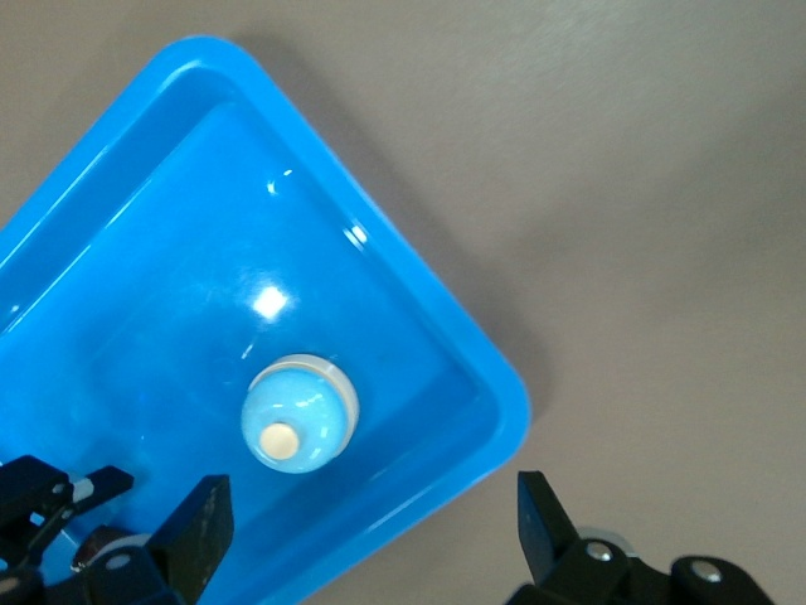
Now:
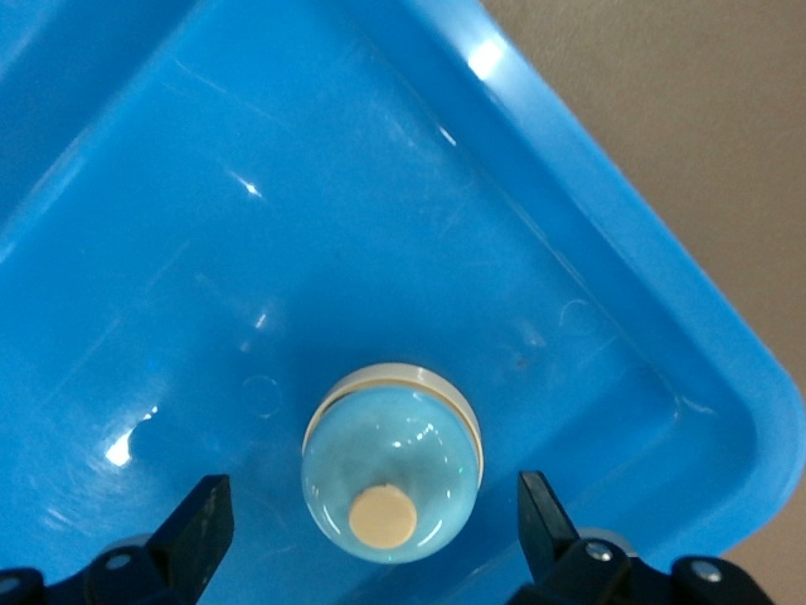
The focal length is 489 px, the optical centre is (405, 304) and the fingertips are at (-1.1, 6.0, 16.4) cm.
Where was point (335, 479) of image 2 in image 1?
[254, 421]
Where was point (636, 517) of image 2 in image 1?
[446, 455]
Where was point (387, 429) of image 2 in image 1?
[285, 392]
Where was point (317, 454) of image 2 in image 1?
[247, 406]
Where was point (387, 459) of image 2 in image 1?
[283, 409]
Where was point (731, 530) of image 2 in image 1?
[494, 460]
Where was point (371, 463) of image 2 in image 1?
[274, 411]
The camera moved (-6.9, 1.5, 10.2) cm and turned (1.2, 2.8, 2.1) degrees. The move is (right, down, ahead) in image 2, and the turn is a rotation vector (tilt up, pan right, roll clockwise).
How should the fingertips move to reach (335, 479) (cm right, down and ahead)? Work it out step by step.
Same point in image 1: (254, 421)
Lens distortion: small
Without the rotation = (254, 421) rotated by (-1.2, -2.8, -2.1) degrees = (231, 440)
Disparity in x = 231 − 335 = -104 px
Pixels from centre = 231 − 405 = -174 px
Depth = (focal length × move right − pixels from centre × move ahead) ÷ disparity = (489 × (-6.9) − (-174) × 10.2) ÷ (-104) = (-3374.1 − (-1774.8)) ÷ (-104) = -1599.3 ÷ (-104) = 15.4 cm
Right of the camera = (x − centre x) × depth ÷ focal length = (335 − 405) × 15.4 ÷ 489 = -2.2 cm
Down from the camera = (y − centre y) × depth ÷ focal length = (479 − 304) × 15.4 ÷ 489 = 5.5 cm
Offset = (right, down, depth) − fingertips = (-2.2, 5.5, 15.4) − (-1.1, 6.0, 16.4) = (-1.1, -0.5, -1.0) cm
If I closed now, would that point be between the fingertips? yes
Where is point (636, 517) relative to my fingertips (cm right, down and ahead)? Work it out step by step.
Same point in image 1: (446, 455)
Lens distortion: small
Without the rotation = (446, 455) rotated by (-1.2, -2.8, -2.1) degrees = (428, 465)
Disparity in x = 428 − 636 = -208 px
Pixels from centre = 428 − 405 = 23 px
Depth = (focal length × move right − pixels from centre × move ahead) ÷ disparity = (489 × (-6.9) − 23 × 10.2) ÷ (-208) = (-3374.1 − 234.6) ÷ (-208) = -3608.7 ÷ (-208) = 17.3 cm
Right of the camera = (x − centre x) × depth ÷ focal length = (636 − 405) × 17.3 ÷ 489 = 8.2 cm
Down from the camera = (y − centre y) × depth ÷ focal length = (517 − 304) × 17.3 ÷ 489 = 7.5 cm
Offset = (right, down, depth) − fingertips = (8.2, 7.5, 17.3) − (-1.1, 6.0, 16.4) = (9.3, 1.5, 0.9) cm
If I closed now, would that point be between the fingertips? no
